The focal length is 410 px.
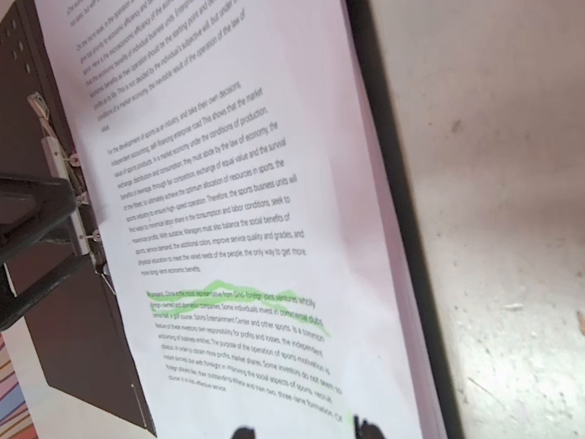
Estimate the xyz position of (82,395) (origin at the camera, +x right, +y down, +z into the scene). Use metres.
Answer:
(-0.203, 0.160, 0.401)

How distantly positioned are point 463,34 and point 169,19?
12.9 cm

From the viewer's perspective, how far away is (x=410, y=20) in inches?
4.65

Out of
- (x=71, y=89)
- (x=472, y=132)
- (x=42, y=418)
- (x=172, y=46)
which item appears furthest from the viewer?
(x=42, y=418)

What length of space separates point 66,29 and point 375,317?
235 mm

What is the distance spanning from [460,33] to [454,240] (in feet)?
0.185

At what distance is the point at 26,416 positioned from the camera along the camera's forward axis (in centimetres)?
63.9

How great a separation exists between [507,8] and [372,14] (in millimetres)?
39

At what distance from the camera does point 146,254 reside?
9.61 inches

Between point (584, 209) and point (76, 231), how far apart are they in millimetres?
283

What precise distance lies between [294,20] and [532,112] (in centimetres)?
8.2

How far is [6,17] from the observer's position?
0.299 metres

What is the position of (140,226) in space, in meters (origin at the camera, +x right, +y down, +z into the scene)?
(-0.089, 0.004, 0.242)

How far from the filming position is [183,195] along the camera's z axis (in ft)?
0.672

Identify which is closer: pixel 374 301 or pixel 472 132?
pixel 472 132

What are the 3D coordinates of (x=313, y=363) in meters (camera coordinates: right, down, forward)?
(0.009, 0.058, 0.175)

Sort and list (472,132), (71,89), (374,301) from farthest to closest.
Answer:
(71,89), (374,301), (472,132)

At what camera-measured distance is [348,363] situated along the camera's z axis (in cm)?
16.3

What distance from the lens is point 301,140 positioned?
0.151 meters

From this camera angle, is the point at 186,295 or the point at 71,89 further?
the point at 71,89

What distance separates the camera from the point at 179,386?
25.9cm

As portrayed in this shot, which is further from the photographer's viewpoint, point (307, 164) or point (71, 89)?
point (71, 89)

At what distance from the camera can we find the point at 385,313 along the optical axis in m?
0.148
